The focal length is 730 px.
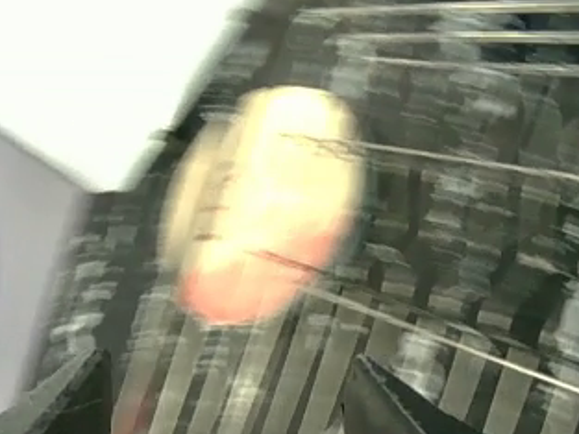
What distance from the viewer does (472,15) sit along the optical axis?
546 mm

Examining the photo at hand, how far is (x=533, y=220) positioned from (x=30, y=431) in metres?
0.400

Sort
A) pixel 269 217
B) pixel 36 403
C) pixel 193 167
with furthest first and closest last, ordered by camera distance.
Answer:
1. pixel 193 167
2. pixel 269 217
3. pixel 36 403

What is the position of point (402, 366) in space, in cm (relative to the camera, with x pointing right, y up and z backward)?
(7.4, -9.9, -47.9)

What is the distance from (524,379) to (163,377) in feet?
1.142

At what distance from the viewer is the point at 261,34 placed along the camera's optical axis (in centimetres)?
72.5

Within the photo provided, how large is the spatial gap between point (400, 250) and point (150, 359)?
0.289 m

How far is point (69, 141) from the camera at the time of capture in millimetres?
760

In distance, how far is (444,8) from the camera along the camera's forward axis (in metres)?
0.568

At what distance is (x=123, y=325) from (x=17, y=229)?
207 mm

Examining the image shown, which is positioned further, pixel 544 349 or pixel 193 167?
pixel 193 167

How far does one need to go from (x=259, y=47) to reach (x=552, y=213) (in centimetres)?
37.7

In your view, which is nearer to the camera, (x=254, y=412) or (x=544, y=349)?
(x=544, y=349)

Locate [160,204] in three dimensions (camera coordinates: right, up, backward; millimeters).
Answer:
(-137, 13, -760)

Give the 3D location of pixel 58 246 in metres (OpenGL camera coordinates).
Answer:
(-0.283, -0.036, -0.867)

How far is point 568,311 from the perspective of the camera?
415 mm

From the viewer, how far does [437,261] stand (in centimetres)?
48.9

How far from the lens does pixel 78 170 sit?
0.771 meters

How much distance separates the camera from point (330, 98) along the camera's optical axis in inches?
23.97

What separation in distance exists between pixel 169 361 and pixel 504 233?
0.334 meters

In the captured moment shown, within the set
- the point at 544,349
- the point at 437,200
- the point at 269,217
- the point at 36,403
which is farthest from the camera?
the point at 269,217

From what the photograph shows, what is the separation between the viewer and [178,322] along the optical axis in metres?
0.666

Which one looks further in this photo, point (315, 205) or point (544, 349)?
point (315, 205)
